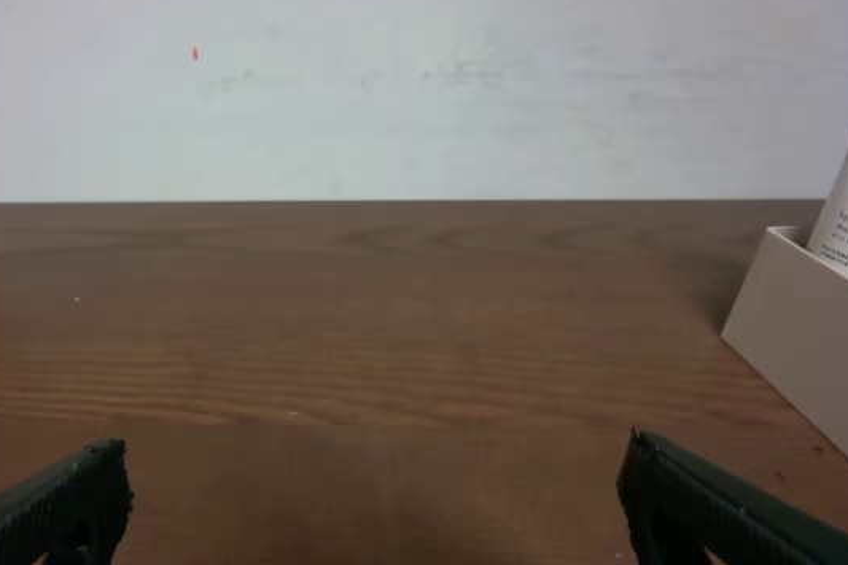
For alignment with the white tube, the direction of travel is right.
